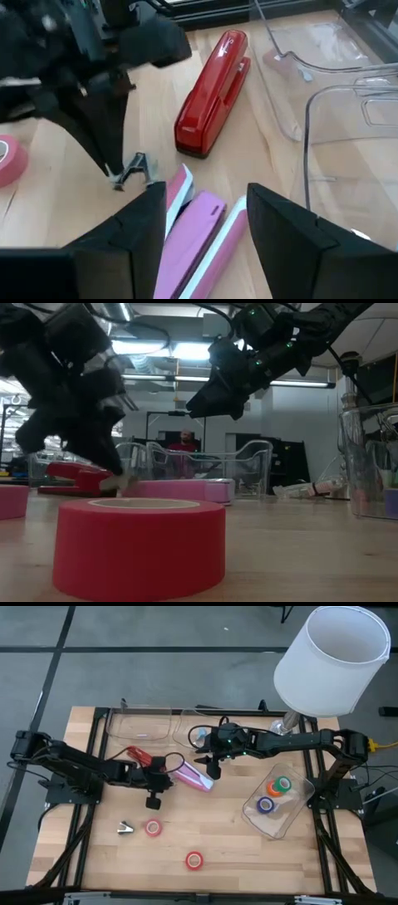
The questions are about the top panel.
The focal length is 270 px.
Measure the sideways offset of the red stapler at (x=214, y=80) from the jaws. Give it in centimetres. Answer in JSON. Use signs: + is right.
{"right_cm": 2.2}
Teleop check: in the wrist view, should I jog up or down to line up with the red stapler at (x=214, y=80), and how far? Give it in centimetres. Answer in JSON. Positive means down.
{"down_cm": -2.2}
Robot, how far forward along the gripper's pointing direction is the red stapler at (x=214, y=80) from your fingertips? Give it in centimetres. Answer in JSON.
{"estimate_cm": 20.6}
